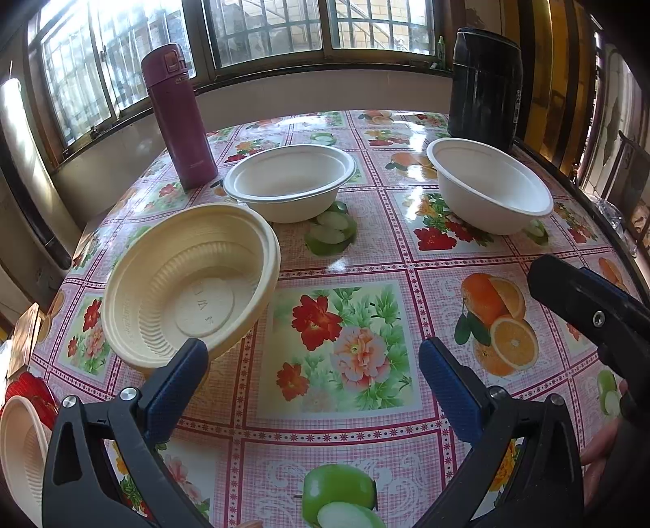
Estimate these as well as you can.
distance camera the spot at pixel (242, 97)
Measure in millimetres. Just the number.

946

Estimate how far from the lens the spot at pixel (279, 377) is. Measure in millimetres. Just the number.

146

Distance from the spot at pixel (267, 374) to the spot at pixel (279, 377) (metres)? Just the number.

0.009

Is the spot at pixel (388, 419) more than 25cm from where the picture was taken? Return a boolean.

False

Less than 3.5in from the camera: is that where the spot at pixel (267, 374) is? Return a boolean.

False

